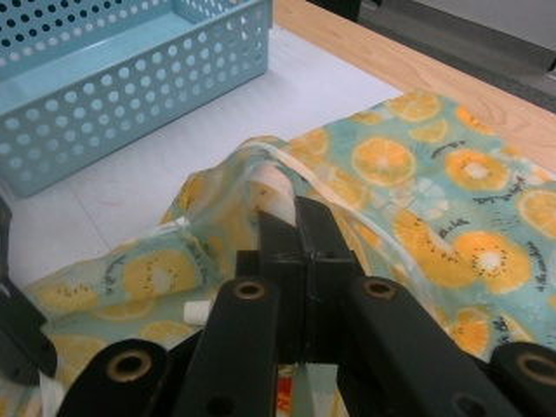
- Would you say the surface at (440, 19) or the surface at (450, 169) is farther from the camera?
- the surface at (440, 19)
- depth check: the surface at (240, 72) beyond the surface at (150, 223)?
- yes
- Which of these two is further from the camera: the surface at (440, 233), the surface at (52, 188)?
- the surface at (52, 188)
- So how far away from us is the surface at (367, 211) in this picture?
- around 28.5 centimetres
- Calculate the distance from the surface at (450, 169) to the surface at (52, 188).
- around 33.2 centimetres
